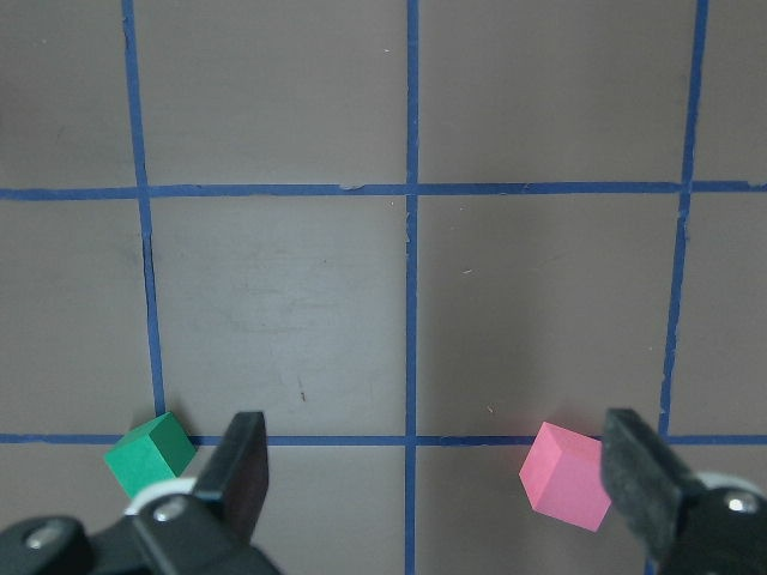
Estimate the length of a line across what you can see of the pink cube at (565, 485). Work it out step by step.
Actual span: about 7.9 cm
Edges: (554, 517), (583, 435)
Apparent span = sqrt((583 - 554)^2 + (517 - 435)^2) = 87 px
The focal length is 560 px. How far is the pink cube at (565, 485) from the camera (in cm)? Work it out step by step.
Distance = focal length * actual span / apparent span = 560 * 7.9 / 87 = 50.9 cm
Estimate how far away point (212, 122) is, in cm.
48.4
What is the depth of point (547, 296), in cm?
50.8
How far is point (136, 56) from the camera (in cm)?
47.4
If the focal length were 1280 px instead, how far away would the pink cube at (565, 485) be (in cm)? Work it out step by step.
Distance = focal length * actual span / apparent span = 1280 * 7.9 / 87 = 116.2 cm
